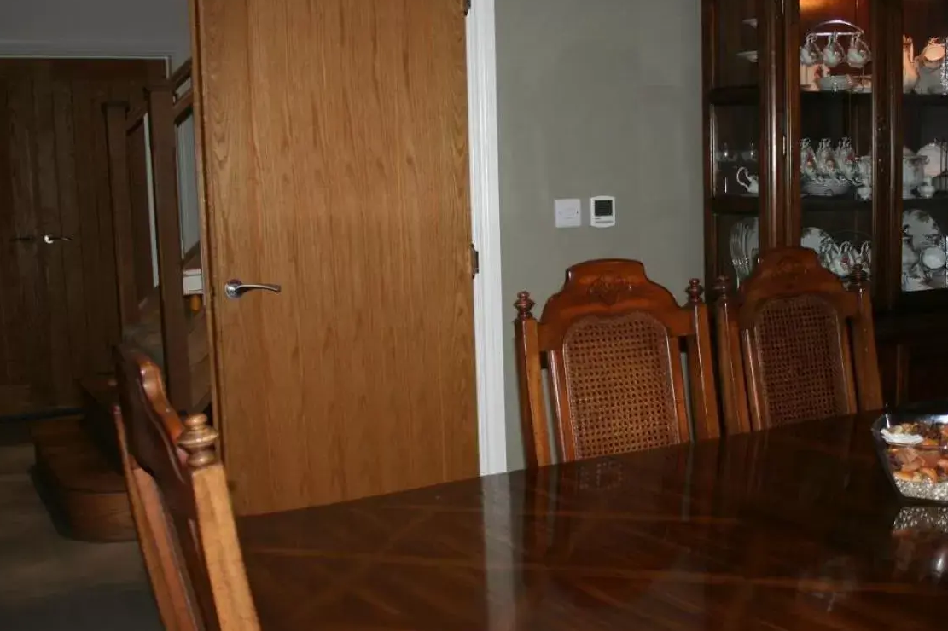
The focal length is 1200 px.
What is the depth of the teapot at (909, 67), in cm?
396.8
